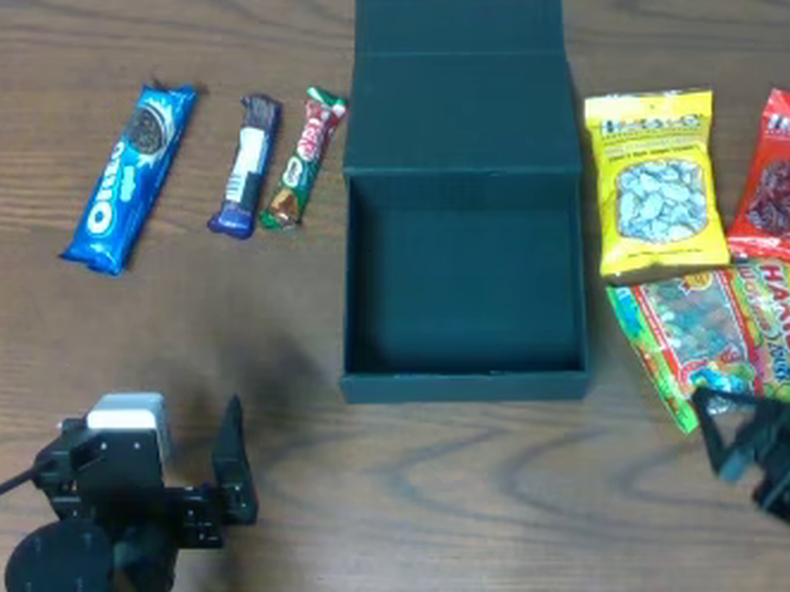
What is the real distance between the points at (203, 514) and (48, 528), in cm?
12.0
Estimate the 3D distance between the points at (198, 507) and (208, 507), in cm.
0.6
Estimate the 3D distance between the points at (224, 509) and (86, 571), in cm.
16.0
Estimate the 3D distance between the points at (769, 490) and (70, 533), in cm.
41.7
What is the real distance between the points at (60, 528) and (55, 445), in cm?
12.9
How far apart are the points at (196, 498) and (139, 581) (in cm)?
6.0
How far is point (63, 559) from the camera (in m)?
0.58
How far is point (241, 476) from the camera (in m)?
0.72
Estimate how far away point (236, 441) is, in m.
0.72
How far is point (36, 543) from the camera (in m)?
0.59
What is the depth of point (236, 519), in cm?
74.5
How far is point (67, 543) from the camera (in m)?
0.59
